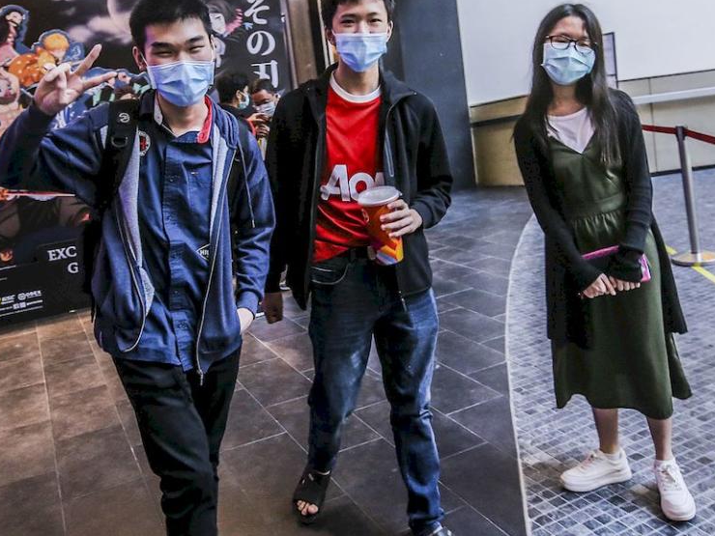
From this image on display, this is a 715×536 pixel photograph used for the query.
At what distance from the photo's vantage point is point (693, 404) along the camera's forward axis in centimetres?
323

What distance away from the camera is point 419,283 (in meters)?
2.23

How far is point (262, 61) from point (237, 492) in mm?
4194

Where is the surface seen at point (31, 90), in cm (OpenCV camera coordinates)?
(-277, -151, 631)

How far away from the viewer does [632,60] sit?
9913 millimetres

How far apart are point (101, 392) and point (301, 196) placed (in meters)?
2.75

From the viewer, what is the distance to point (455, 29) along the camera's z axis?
35.3 feet

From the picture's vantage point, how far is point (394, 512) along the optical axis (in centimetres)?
268

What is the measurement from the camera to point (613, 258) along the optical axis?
93.5 inches

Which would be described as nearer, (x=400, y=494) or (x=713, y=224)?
(x=400, y=494)

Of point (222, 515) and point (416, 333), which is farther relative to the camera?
point (222, 515)

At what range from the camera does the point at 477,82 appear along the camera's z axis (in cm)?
1098

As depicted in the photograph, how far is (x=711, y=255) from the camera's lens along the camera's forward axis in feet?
18.2

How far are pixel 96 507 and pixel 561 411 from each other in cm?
201

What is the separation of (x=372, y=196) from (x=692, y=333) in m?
2.80

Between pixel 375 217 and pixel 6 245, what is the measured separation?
5.38 metres

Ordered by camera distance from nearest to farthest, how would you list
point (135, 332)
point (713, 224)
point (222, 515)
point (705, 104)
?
point (135, 332) < point (222, 515) < point (713, 224) < point (705, 104)

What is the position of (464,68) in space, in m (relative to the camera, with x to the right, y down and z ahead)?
(1.57, -2.93, 10.95)

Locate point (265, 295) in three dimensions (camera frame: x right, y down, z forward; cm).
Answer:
(-29, 9, 236)

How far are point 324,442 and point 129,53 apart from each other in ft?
16.0

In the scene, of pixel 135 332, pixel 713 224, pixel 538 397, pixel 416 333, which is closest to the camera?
pixel 135 332

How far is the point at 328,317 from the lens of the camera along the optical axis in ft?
7.55

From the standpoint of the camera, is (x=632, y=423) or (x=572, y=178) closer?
(x=572, y=178)
